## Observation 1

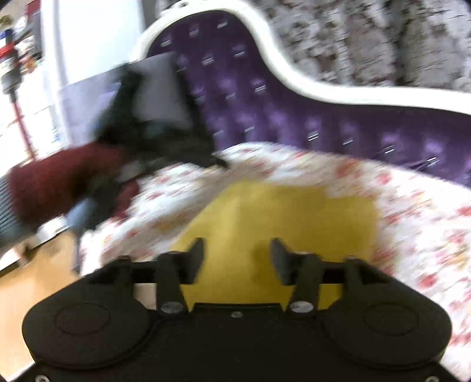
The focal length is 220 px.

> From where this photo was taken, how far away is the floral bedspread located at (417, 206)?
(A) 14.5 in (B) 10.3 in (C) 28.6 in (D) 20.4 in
(B)
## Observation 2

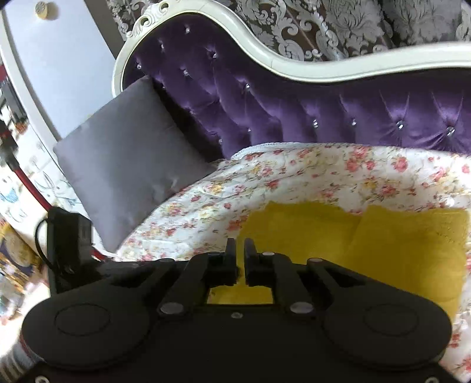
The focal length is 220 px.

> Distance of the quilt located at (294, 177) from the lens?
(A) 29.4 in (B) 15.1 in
(B)
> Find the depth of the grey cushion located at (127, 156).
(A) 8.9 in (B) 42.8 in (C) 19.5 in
(C)
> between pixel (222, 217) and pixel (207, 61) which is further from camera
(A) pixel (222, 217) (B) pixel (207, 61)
(B)
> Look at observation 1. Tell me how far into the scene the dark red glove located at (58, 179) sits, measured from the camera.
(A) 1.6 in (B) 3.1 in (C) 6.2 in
(C)
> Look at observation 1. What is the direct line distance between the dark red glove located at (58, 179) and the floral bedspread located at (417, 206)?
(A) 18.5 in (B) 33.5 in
(A)
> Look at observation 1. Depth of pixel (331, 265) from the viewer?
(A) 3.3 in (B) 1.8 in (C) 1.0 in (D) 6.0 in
(A)
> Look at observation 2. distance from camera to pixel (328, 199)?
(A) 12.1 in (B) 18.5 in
(A)
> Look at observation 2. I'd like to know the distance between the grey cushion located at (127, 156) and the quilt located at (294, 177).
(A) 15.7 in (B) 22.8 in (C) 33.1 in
(A)
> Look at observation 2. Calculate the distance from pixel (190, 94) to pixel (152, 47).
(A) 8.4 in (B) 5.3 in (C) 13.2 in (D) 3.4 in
(A)
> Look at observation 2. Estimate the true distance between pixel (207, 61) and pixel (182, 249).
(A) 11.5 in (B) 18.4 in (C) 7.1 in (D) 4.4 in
(B)
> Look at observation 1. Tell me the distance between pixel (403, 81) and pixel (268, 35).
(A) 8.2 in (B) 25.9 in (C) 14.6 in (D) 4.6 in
(C)
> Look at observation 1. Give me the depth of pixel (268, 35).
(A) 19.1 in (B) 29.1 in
(A)
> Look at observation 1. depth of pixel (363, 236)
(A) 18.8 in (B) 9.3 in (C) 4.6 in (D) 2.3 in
(B)
